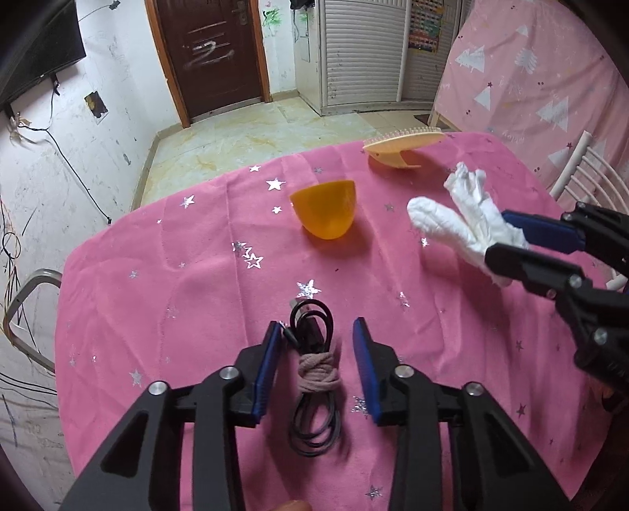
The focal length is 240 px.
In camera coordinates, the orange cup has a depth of 13.7 centimeters.
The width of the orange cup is 3.6 centimeters.
